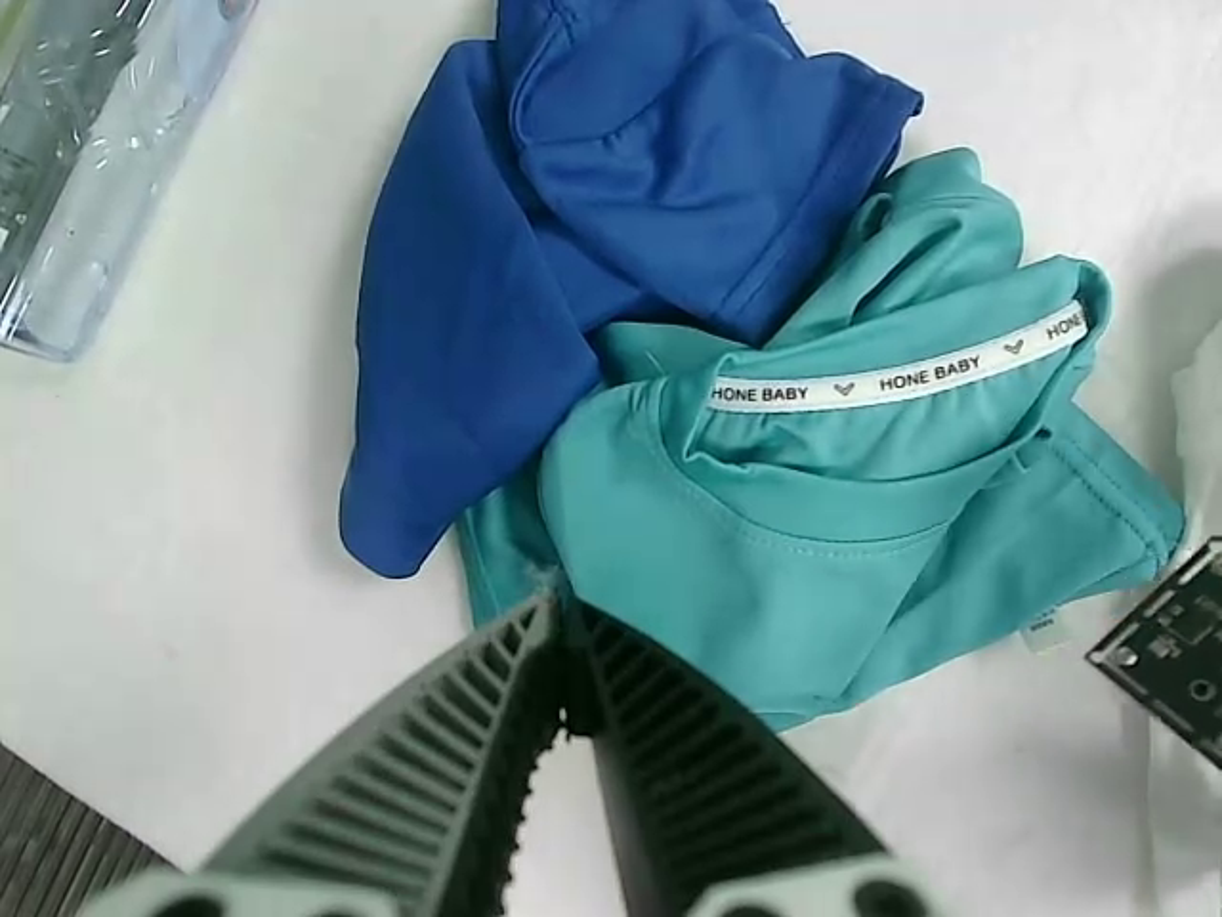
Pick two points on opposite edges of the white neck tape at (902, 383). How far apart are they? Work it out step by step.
Actual size ≈ 10.8 cm
Edges: (716, 409), (1087, 331)
Size in pixels = √((1087 − 716)² + (409 − 331)²) = 379 px
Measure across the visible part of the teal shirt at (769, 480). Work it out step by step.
Actual size ≈ 22.0 cm
Edges: (473, 606), (1094, 344)
Size in pixels = √((1094 − 473)² + (606 − 344)²) = 674 px
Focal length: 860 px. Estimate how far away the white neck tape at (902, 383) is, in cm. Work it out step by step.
Distance from the camera = focal length × actual size ÷ size in pixels = 860 × 10.8 ÷ 379 = 24.5 cm
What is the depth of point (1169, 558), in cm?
26.9
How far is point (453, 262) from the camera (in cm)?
28.5
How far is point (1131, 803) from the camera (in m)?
0.27
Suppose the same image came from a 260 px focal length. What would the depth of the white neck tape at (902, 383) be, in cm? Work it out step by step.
Distance from the camera = focal length × actual size ÷ size in pixels = 260 × 10.8 ÷ 379 = 7.4 cm
